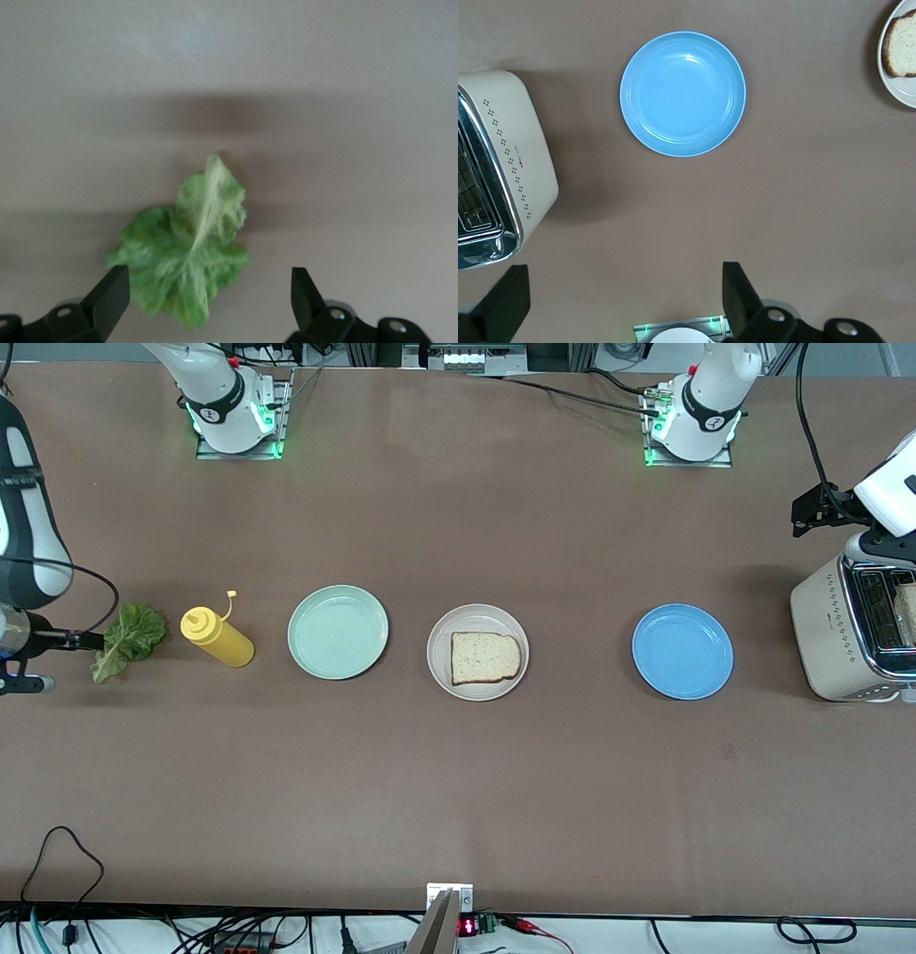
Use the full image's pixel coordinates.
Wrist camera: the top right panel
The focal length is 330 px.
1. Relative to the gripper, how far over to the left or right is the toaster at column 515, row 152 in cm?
left: 16.9
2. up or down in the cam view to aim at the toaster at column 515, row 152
up
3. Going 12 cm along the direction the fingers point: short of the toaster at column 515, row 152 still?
Yep.
